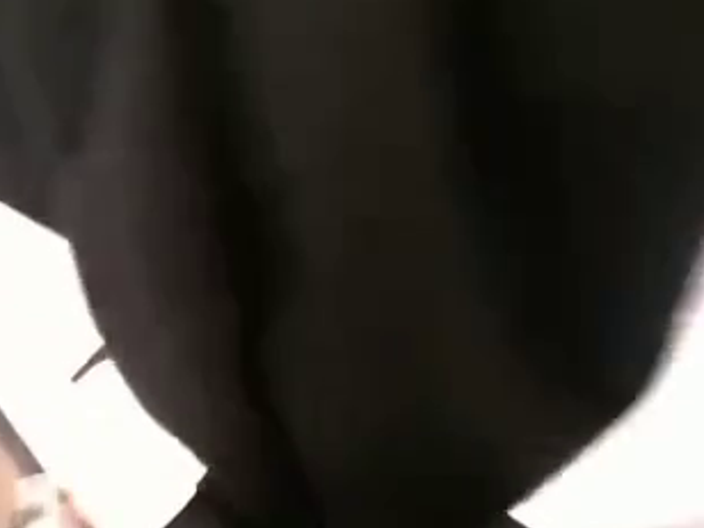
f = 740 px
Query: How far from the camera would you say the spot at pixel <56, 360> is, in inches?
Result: ~11.8 inches.
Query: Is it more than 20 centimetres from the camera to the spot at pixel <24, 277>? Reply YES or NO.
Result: YES.
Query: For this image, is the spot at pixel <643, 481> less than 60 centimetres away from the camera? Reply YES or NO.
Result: YES.
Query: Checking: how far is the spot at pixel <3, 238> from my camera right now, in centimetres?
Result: ~28.3 centimetres.
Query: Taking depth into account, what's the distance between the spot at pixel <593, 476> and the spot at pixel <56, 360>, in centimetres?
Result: ~21.7 centimetres.
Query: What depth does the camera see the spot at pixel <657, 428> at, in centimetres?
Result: ~26.9 centimetres.
